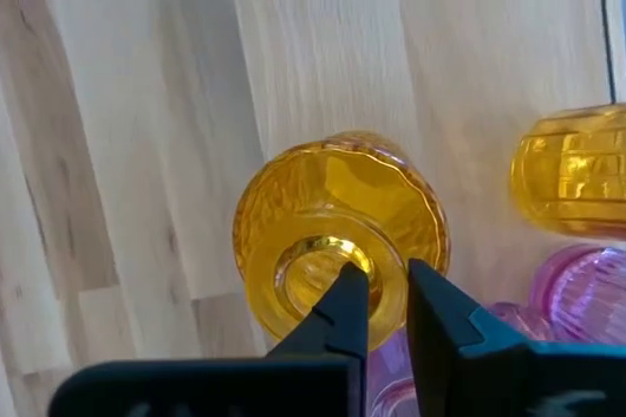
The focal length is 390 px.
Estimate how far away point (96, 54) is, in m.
0.243
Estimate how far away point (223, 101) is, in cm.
24.9
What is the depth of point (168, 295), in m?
0.259
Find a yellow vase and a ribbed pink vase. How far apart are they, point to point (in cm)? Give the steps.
Yellow vase: at (338, 206), depth ≈ 11.3 cm
Ribbed pink vase: at (614, 299), depth ≈ 17.9 cm
Difference across the image ≈ 13.5 cm
Depth difference = 17.9 - 11.3 = 6.6 cm
Total distance = sqrt(difference across the image^2 + depth difference^2) = sqrt(13.5^2 + 6.6^2) = 15.0 cm
